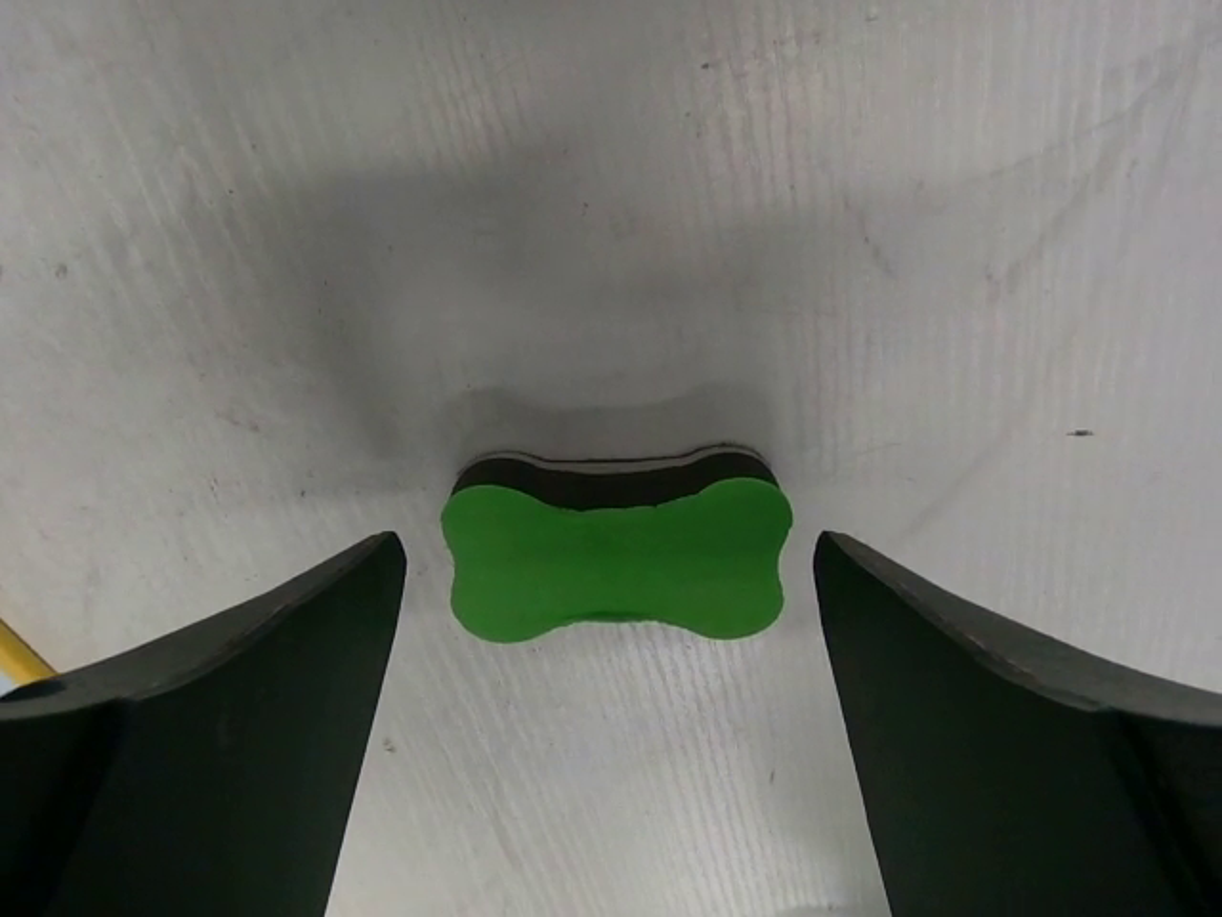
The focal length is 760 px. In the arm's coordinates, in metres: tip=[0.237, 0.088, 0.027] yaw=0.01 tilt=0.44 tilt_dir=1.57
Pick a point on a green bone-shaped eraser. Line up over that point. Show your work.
Green bone-shaped eraser: at (615, 554)
Spot straight below the gripper: (619, 547)
Gap right in the image ≈ 0.000 m
Gap up in the image ≈ -0.002 m
Image right, in the arm's axes = (cos(yaw), sin(yaw)) = (cos(0.01), sin(0.01)) = (1.000, 0.010)
Image up, in the arm's axes = (-sin(yaw), cos(yaw)) = (-0.010, 1.000)
Move = gap right × image right + gap up × image up = 0.000 × (1.000, 0.010) + (-0.002) × (-0.010, 1.000) = (0.000, -0.002) m
New position = tip + move = (0.237, 0.088) + (0.000, -0.002) = (0.237, 0.086) m
Distance to move = √(0.000² + (-0.002)²) = 0.002 m
Lined up before the move (within 0.02 m)? 0.002 < 0.02, so yes
